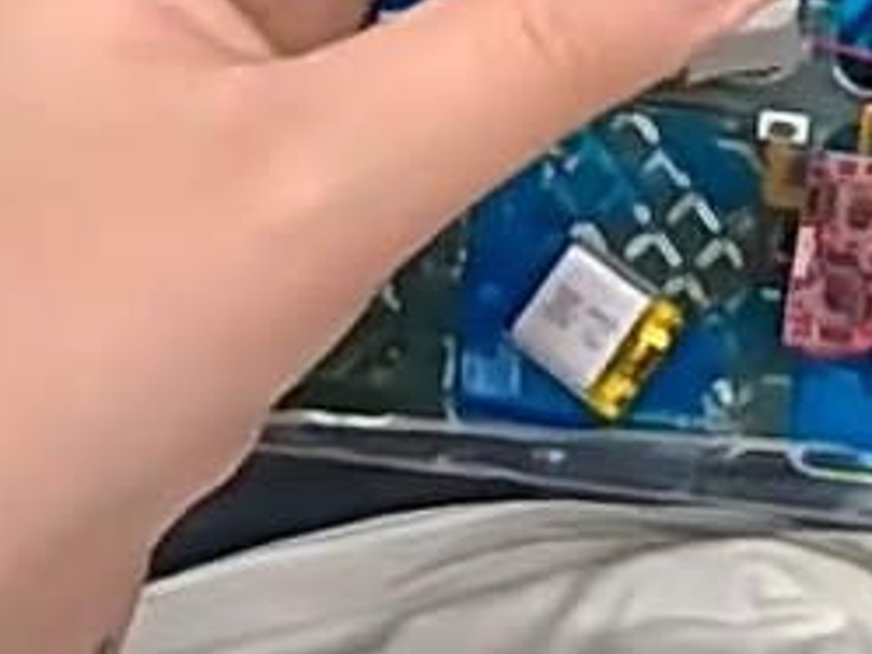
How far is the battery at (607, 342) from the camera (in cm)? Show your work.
Endpoints: (535, 288), (655, 374)
Physical size ≈ 2.1 cm
Size in pixels = √((655 - 535)² + (374 - 288)²) = 148 px
Focal length ≈ 2060 px
Depth = focal length · physical size / size in pixels = 2060 · 2.1 / 148 = 29.2 cm
